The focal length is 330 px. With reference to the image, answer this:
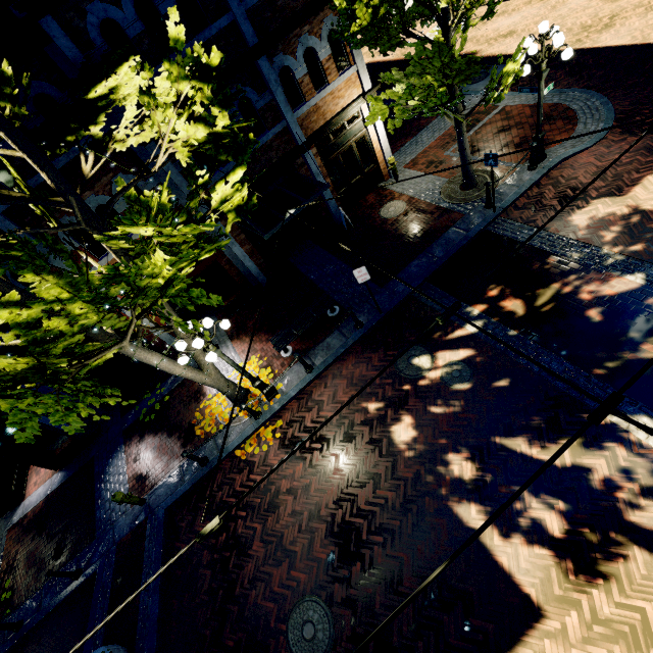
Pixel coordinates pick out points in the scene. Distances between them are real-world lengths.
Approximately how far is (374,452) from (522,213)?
325 inches

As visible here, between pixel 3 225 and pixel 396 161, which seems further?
pixel 396 161

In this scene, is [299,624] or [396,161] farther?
[396,161]

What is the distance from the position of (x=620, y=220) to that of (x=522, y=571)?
8540 mm

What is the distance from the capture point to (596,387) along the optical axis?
21.5 feet

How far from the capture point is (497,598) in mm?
5449

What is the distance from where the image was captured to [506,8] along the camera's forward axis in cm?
1906

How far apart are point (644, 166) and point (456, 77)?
5826 mm

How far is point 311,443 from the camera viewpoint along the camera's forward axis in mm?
8500

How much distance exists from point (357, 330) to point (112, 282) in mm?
6582

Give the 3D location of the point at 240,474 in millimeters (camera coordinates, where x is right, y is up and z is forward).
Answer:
(-2339, -4028, 8859)

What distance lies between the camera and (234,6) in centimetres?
841

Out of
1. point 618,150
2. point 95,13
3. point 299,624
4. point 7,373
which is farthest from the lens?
point 618,150

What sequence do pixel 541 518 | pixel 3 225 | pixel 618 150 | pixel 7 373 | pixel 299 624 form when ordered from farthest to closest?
pixel 618 150 > pixel 3 225 > pixel 299 624 > pixel 541 518 > pixel 7 373

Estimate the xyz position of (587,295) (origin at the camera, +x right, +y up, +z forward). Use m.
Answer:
(6.12, 0.73, 7.66)

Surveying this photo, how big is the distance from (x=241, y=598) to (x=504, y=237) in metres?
11.4

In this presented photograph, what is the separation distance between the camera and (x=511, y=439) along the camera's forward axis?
262 inches

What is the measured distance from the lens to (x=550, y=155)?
10.6 m

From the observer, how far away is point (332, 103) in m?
11.0

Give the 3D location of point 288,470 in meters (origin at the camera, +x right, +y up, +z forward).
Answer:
(-0.98, -3.69, 8.34)

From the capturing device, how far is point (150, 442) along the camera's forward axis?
1088 centimetres

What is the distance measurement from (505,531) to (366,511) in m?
2.64
